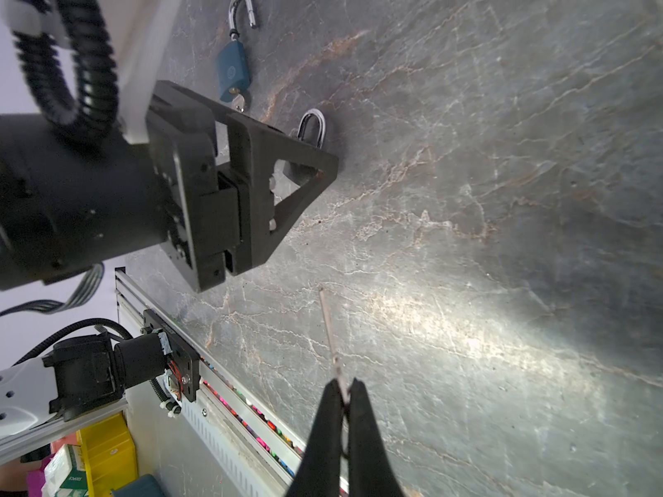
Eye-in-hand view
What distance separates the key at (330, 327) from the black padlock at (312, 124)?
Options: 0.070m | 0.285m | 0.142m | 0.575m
0.142m
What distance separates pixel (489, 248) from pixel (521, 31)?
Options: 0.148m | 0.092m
0.092m
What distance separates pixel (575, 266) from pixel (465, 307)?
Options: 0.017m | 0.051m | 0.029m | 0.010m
0.051m
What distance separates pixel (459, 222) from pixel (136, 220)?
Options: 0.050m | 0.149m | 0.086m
0.149m
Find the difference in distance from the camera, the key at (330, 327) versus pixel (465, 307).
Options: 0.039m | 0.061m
0.061m
